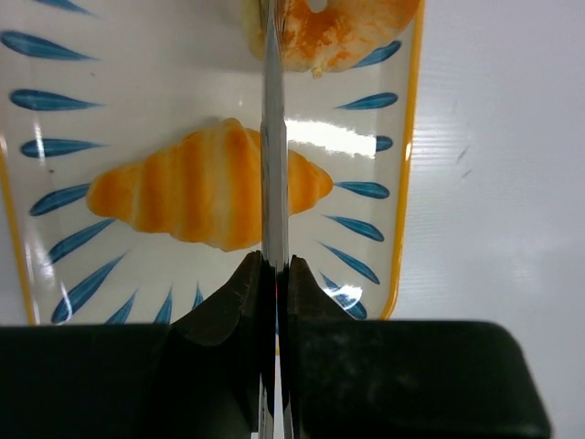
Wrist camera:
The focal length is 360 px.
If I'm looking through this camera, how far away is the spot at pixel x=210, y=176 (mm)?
roughly 203 mm
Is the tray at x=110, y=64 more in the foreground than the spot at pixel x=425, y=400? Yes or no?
no
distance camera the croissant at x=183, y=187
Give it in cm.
roughly 20.6 cm
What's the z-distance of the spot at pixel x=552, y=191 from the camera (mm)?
roughly 323 mm
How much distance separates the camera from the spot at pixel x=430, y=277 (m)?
roughly 0.315 m
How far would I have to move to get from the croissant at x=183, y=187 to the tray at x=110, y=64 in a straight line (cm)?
roughly 9.0 cm
